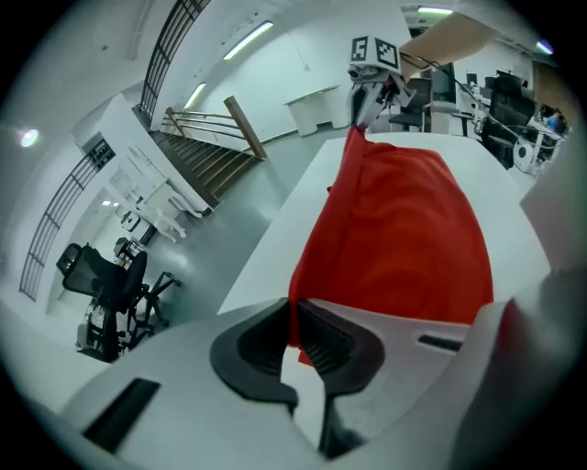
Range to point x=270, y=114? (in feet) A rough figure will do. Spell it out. Nine feet
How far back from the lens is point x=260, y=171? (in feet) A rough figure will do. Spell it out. Seven feet
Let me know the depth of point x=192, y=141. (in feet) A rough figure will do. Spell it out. Nine feet
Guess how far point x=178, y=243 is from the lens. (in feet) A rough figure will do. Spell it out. Six feet
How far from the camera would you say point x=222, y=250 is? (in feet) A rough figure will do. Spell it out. Four feet
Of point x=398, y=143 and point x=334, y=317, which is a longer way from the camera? Point x=398, y=143
